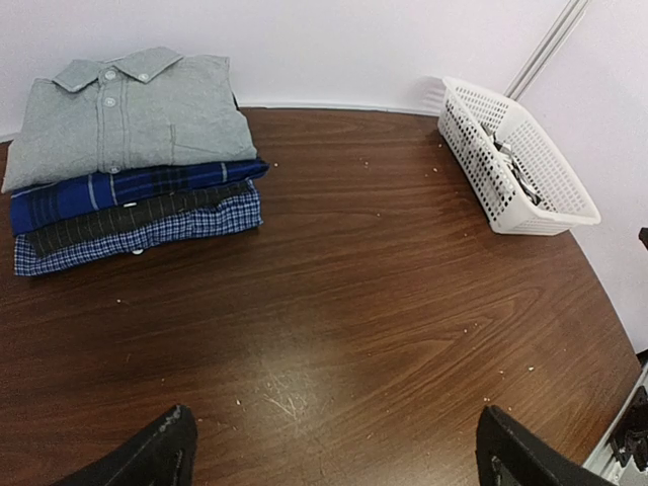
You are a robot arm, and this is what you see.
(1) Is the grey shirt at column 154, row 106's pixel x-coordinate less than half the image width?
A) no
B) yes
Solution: B
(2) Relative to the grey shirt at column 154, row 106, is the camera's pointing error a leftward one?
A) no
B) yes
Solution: A
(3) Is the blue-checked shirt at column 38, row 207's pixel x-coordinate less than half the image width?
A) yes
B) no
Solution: A
